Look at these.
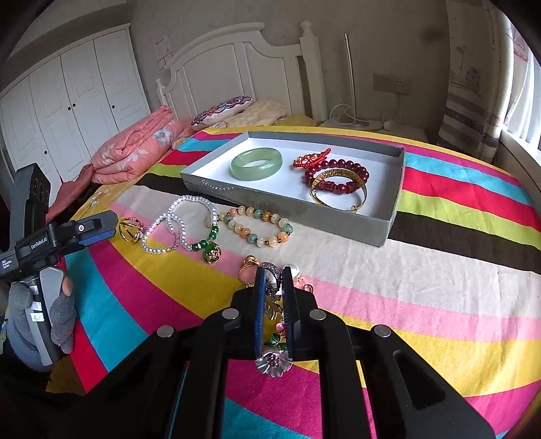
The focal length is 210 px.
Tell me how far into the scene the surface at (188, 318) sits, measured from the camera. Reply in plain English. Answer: That's 149 mm.
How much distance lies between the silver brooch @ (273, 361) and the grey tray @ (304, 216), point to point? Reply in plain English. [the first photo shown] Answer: It's about 130 mm.
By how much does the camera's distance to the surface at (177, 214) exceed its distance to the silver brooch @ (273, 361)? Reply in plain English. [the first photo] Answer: I'd say 161 mm.
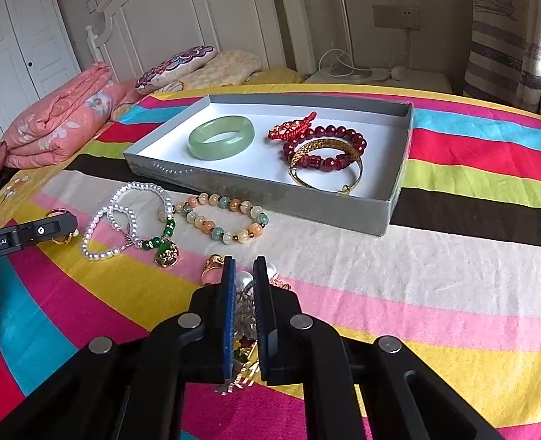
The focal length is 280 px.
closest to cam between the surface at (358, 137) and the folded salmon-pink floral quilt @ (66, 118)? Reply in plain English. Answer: The surface at (358, 137) is nearer the lens.
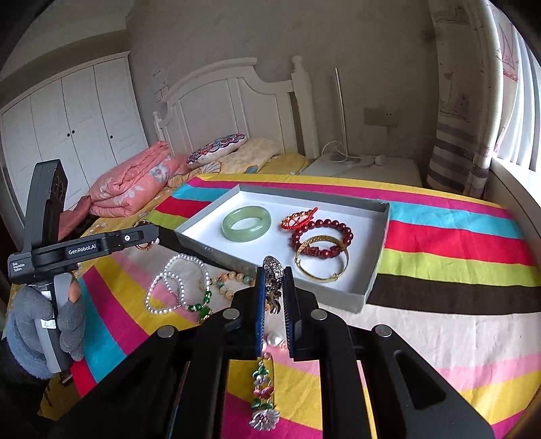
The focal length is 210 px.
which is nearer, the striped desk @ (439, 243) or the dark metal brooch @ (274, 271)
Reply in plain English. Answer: The dark metal brooch is closest.
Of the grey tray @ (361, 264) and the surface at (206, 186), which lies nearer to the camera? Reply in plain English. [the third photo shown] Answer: Should be the grey tray @ (361, 264).
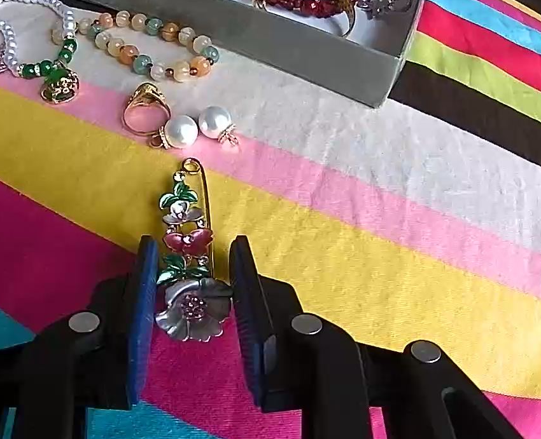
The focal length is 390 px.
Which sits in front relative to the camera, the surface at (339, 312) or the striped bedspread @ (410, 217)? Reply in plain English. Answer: The surface at (339, 312), it seems.
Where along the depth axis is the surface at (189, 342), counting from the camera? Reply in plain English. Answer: Somewhere near 119 mm.
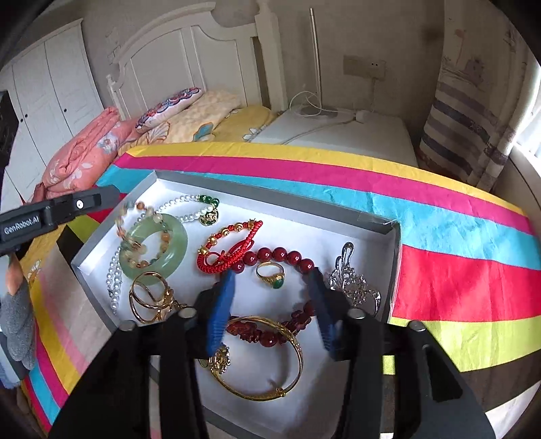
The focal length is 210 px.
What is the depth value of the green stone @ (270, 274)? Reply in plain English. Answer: Around 157 mm.
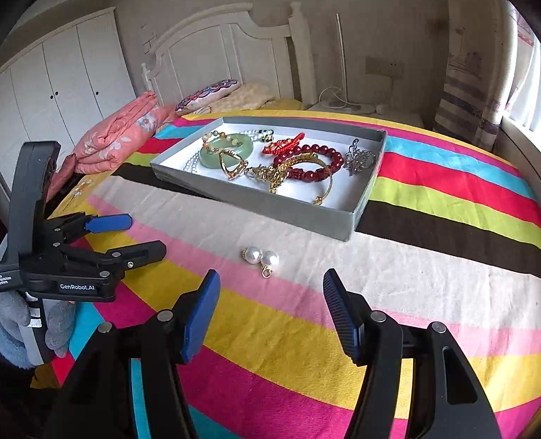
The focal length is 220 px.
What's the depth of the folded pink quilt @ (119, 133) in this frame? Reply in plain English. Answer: I'd estimate 867 mm.
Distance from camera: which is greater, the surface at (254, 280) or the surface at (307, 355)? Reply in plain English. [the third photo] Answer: The surface at (254, 280).
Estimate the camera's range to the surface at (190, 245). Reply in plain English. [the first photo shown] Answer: About 207 mm from the camera.
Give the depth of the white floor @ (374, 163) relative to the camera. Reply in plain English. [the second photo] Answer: The camera is 244 mm from the white floor @ (374, 163).
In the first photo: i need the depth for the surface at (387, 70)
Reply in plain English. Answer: It's about 666 mm away.
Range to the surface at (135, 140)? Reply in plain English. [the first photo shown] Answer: Its depth is about 898 mm.
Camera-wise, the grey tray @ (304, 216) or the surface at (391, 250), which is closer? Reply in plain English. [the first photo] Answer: The closer one is the surface at (391, 250).
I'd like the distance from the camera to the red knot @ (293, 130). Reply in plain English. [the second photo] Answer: I'd estimate 283 mm.
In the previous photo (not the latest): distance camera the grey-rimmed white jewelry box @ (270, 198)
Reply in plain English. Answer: Depth: 185 mm.
